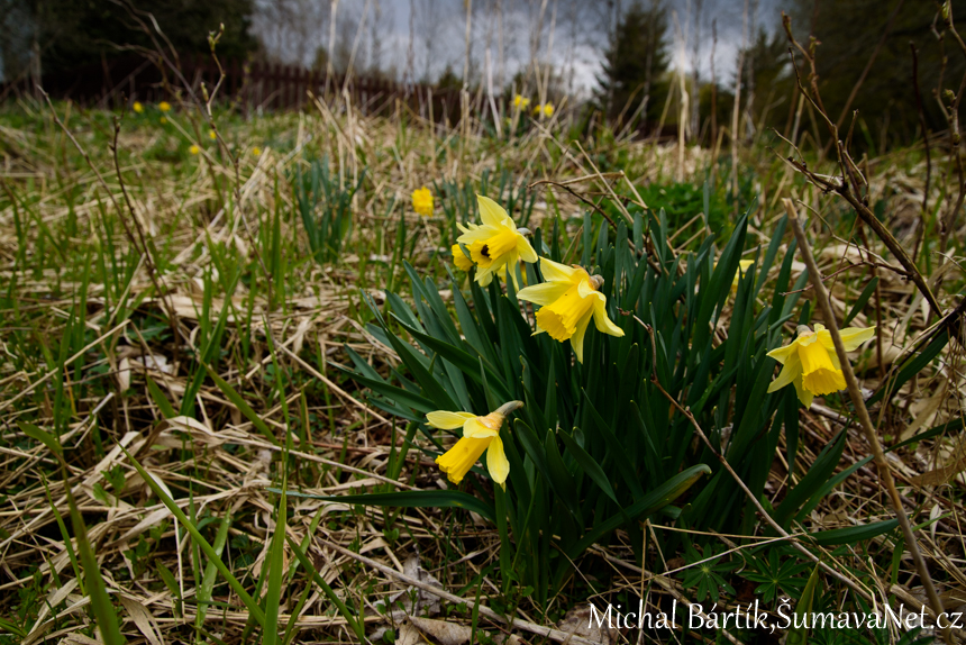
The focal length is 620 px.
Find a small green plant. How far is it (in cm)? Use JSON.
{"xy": [325, 209], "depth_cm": 101.8}
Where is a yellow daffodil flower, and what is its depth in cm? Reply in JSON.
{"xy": [568, 305], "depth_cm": 35.6}
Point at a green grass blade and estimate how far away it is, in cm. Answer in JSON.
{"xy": [200, 541], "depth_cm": 34.6}
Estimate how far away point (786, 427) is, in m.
0.408
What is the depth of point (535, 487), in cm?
38.4
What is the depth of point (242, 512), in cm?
51.6
